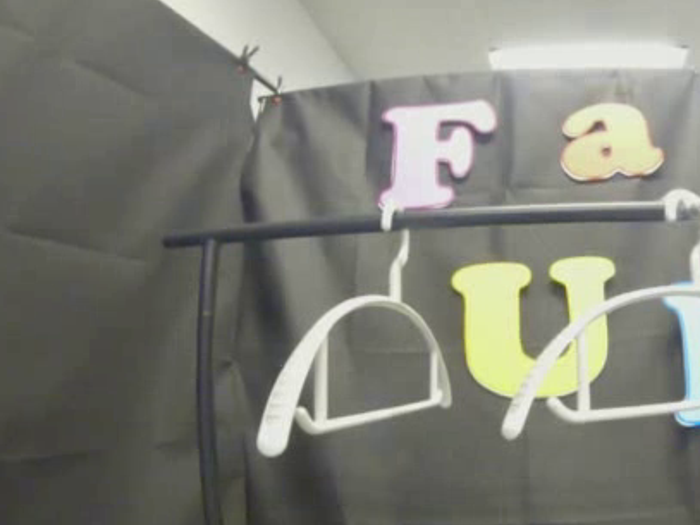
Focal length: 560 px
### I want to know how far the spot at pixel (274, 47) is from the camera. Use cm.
235.5 cm

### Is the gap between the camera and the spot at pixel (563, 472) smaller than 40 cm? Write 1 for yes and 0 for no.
0

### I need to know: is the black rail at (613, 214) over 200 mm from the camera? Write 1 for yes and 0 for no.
1

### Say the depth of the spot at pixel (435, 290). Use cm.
115.7 cm

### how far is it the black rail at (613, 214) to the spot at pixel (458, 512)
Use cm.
77.6 cm

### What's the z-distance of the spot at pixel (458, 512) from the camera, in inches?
36.7 in

